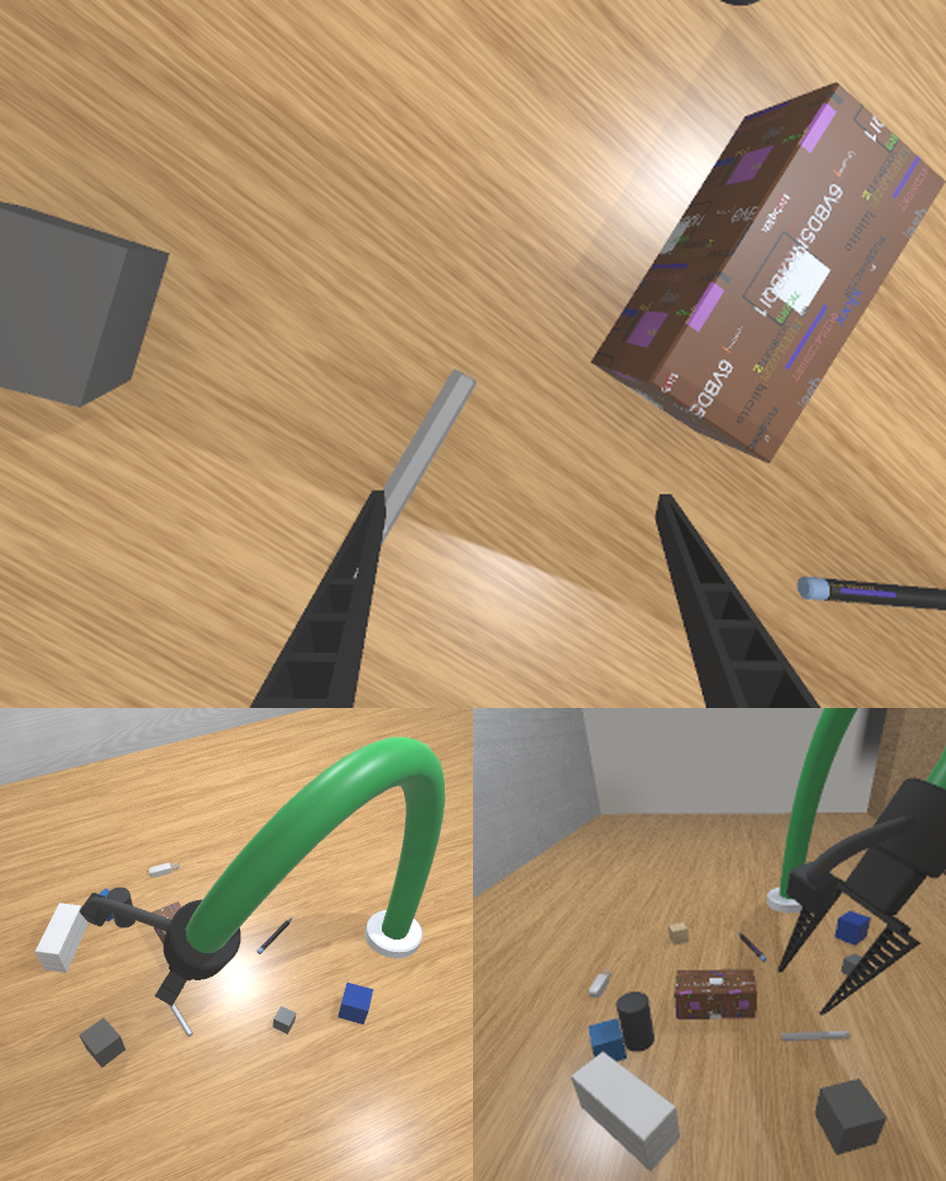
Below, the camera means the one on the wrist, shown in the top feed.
the box at x=771, y=270 z-depth: 18.8 cm
larger camera distance the block at x=71, y=305 or the pen at x=870, y=592: the pen
the pen at x=870, y=592 distance from point x=371, y=369: 21.9 cm
point x=371, y=369 depth from viewpoint: 21.1 cm
camera-to-point x=551, y=109 distance: 21.3 cm
point x=865, y=547 distance to camera: 26.4 cm
point x=168, y=122 depth from viewpoint: 18.9 cm
point x=638, y=19 camera range: 21.5 cm
